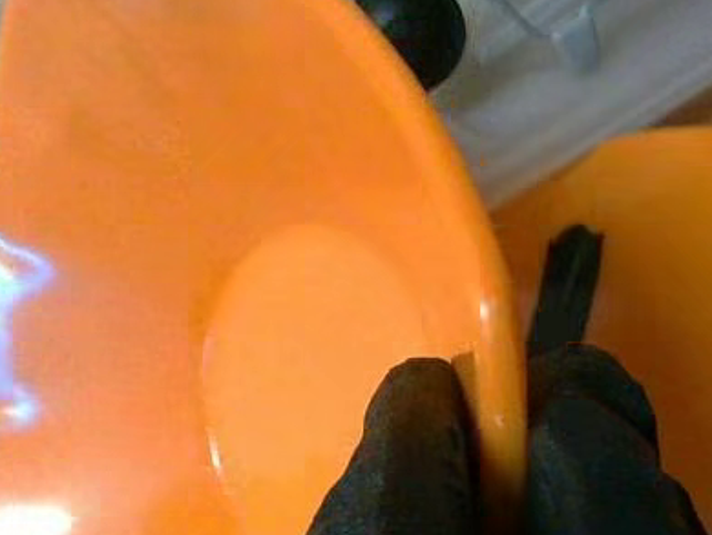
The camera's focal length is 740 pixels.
The range from the camera to the surface at (x=55, y=524) is 21.2 cm.
The direct distance between the surface at (x=8, y=490) and the surface at (x=541, y=157) works out to 18.9 cm.
Taking depth into account, the surface at (x=508, y=329) and the surface at (x=649, y=125) are 17.6 cm apart.
Measured from the camera, the surface at (x=649, y=125) is 22.3 cm away.
Between the surface at (x=8, y=490) and the surface at (x=283, y=225), the nearer to the camera turns out to be the surface at (x=283, y=225).
The surface at (x=528, y=64) is at a depth of 26.8 cm.
Taking depth into account, the surface at (x=528, y=64) and the surface at (x=55, y=524) are 21.6 cm apart.
